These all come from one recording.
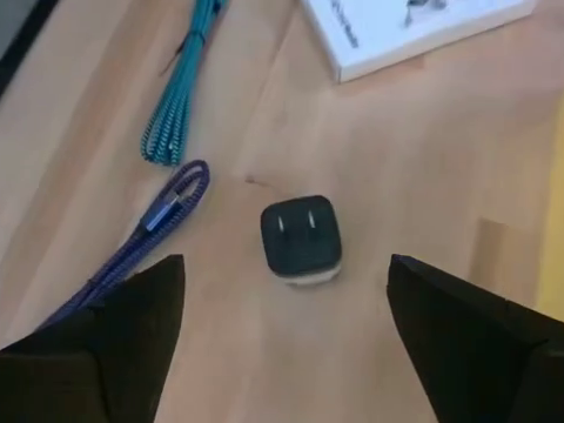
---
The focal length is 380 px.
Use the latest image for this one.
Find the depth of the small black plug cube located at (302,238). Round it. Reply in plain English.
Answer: Approximately 0.16 m.
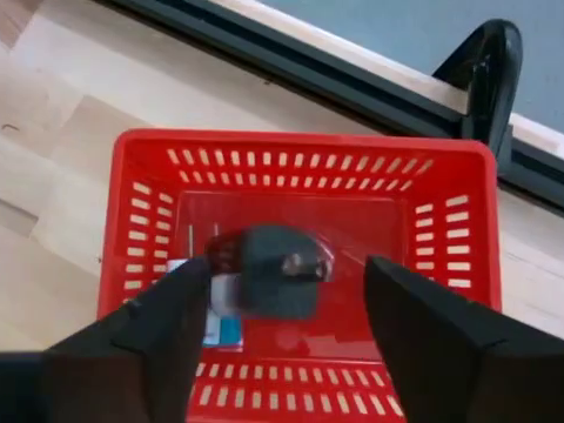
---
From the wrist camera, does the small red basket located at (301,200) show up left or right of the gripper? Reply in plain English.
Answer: Right, as far as I can tell.
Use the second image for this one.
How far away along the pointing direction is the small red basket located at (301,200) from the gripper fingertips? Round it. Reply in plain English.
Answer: Around 0.09 m to go.
